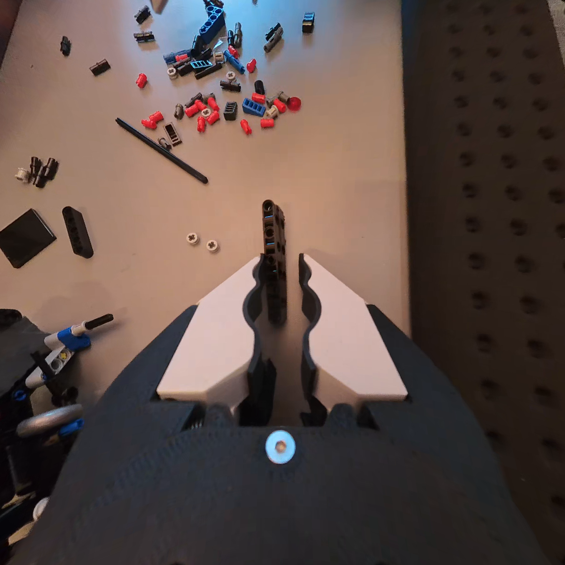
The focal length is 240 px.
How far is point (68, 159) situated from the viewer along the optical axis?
18.4cm

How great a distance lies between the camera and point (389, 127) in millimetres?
174

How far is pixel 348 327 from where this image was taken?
84mm

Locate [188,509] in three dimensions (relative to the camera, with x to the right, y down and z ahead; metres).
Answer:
(-0.016, 0.039, 0.041)

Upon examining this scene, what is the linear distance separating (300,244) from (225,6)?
24.1 cm

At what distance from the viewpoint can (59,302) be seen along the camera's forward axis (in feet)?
0.52

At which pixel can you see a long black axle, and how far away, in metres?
(162, 151), 0.176 metres

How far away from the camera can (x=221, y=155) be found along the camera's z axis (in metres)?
0.18

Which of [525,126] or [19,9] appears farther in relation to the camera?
[19,9]

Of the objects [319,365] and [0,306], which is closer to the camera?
[319,365]

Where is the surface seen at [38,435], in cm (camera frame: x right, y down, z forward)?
(-11.3, 7.1, 11.0)

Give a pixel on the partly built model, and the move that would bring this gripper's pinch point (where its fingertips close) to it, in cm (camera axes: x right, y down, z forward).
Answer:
[46, 367], offset (-11.9, 5.8, -3.2)

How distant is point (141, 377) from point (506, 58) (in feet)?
0.90

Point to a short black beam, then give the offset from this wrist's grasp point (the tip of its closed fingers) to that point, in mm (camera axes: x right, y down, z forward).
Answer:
(77, 232), offset (-138, -18, 8)

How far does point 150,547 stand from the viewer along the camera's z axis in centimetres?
3.8

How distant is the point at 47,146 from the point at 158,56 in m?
0.12

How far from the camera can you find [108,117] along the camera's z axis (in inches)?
7.56

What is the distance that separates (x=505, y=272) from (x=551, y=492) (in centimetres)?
9.8

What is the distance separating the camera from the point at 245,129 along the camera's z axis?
17.7cm

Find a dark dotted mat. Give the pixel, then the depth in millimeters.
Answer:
(489, 214), 134 millimeters

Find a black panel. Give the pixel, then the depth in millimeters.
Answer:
(26, 237), 167 millimeters

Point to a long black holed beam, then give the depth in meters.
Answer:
(273, 244), 0.139 meters

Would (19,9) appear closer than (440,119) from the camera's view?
No
